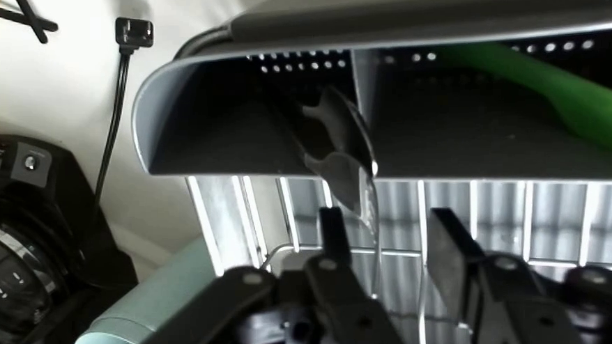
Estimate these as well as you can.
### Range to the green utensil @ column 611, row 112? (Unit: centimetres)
~17.4 cm.

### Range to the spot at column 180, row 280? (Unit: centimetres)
~38.9 cm.

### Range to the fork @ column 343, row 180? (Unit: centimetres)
~19.8 cm.

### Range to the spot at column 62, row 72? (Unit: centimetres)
~42.2 cm.

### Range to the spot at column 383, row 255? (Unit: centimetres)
~36.2 cm.

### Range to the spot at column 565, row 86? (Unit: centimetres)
~18.7 cm.

